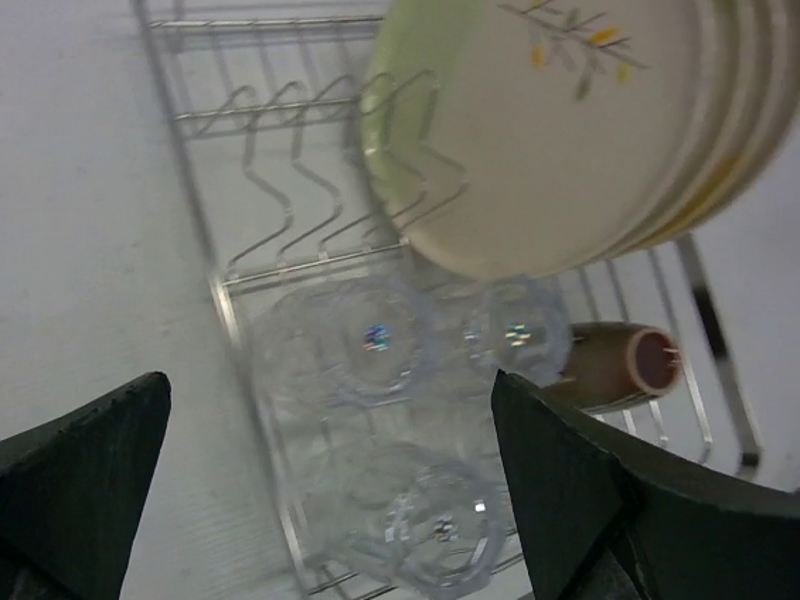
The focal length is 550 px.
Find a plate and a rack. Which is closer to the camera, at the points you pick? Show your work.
Plate: pixel (550, 109), depth ≈ 30.4 cm
Rack: pixel (256, 61), depth ≈ 38.7 cm
Depths: 30.4 < 38.7
Closer: plate
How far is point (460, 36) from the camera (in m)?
0.330
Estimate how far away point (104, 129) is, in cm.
34.6
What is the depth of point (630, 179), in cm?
28.4
